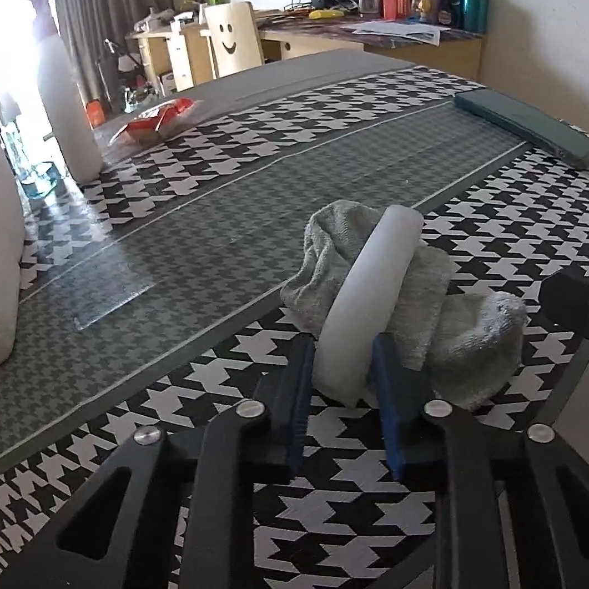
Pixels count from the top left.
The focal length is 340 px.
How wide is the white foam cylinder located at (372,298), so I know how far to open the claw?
~2 cm.
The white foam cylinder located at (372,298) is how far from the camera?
~13 cm.
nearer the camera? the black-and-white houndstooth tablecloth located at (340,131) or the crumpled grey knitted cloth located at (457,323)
The crumpled grey knitted cloth.
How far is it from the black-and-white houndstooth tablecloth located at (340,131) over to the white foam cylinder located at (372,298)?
~20 cm.
